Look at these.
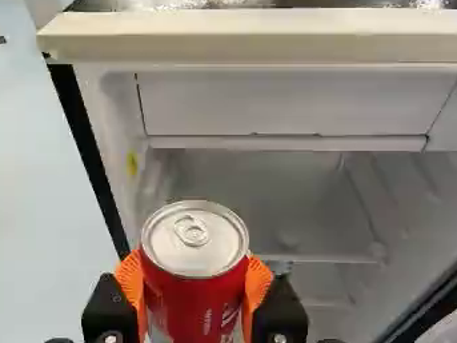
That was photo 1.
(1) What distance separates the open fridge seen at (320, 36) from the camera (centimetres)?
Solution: 23.2 centimeters
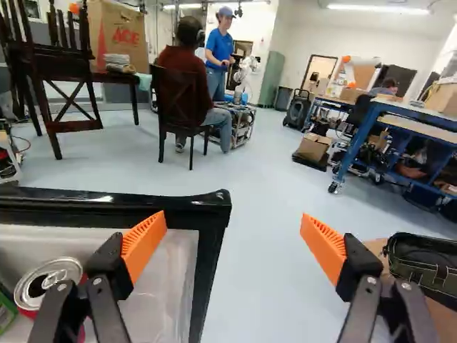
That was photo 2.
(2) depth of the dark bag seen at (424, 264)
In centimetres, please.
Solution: 74.8 centimeters
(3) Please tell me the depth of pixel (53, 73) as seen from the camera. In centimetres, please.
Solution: 129.5 centimeters
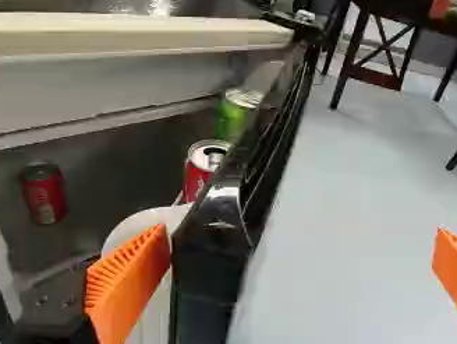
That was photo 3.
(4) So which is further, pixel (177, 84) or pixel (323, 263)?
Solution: Pixel (323, 263)
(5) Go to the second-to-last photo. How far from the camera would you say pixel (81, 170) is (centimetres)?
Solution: 147.2 centimeters
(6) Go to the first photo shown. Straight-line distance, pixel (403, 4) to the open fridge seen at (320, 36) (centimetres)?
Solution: 8.8 centimeters
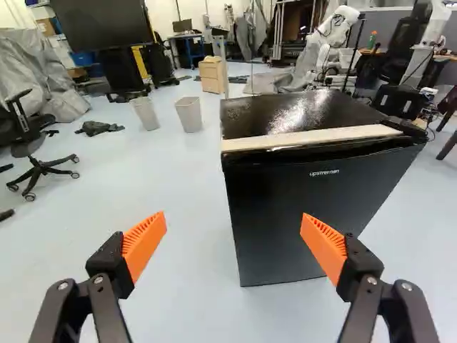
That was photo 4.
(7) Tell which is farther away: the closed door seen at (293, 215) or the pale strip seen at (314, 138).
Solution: The closed door
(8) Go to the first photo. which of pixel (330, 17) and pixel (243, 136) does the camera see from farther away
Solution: Pixel (243, 136)
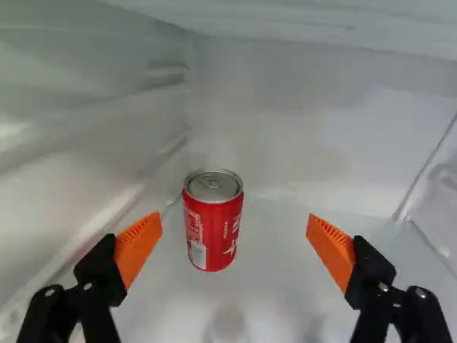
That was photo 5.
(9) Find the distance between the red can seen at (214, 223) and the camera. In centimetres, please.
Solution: 16.2 centimeters
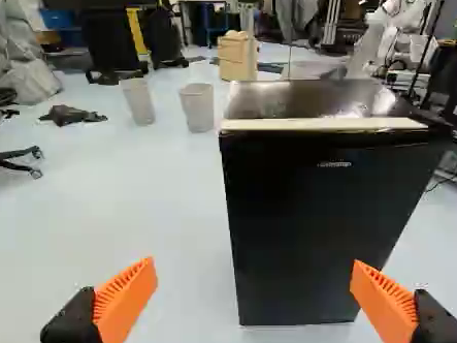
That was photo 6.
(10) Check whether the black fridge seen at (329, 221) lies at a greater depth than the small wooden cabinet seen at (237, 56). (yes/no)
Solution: No
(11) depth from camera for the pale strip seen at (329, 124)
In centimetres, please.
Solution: 52.0 centimeters
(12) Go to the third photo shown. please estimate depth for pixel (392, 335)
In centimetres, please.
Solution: 94.5 centimeters
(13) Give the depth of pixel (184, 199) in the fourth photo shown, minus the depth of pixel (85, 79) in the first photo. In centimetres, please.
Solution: 110.5 centimeters
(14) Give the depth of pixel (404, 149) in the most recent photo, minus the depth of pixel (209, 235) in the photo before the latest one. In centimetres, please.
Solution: 30.6 centimeters
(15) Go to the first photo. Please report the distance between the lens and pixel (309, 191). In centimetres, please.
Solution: 72.0 centimeters
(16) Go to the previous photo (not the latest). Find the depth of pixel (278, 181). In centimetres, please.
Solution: 31.3 centimeters
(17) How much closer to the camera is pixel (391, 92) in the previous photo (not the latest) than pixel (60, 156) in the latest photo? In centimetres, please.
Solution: 207.7 centimeters
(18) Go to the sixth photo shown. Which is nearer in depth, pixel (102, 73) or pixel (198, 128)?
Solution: Pixel (198, 128)
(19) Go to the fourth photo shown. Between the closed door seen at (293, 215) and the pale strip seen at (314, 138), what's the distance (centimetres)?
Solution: 23.0 centimeters
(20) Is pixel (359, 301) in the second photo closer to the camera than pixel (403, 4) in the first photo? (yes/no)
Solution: Yes
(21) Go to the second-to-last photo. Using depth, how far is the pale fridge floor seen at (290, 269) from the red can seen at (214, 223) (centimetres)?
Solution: 14.8 centimeters
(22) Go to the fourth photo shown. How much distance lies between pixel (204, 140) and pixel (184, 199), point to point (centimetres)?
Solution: 94.0 centimeters
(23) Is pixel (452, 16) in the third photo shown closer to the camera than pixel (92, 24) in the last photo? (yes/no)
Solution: Yes
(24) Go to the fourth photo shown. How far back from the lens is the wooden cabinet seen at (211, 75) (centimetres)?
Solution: 320.3 centimeters
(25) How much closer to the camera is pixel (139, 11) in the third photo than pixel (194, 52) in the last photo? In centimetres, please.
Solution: 565.8 centimeters
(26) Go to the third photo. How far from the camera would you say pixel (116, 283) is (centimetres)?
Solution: 14.3 centimeters
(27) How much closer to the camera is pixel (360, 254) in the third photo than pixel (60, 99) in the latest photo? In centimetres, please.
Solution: 260.8 centimeters
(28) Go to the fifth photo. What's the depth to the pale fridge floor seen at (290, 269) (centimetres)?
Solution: 23.6 centimeters
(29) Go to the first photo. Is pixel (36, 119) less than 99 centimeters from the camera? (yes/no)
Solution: No
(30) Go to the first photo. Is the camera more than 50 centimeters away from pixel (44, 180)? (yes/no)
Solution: Yes
